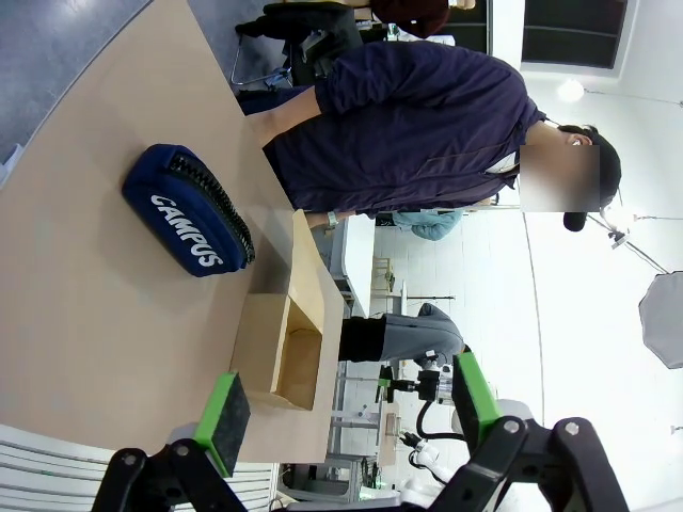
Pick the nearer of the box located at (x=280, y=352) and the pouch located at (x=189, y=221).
It's the pouch.
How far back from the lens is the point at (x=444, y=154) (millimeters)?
Maybe 840 millimeters.
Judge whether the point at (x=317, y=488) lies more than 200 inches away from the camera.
no
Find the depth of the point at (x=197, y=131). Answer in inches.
Approximately 21.4 inches.
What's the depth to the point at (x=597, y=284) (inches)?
That's 165.4 inches.
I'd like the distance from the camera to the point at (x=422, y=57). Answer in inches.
I'd say 28.9 inches.
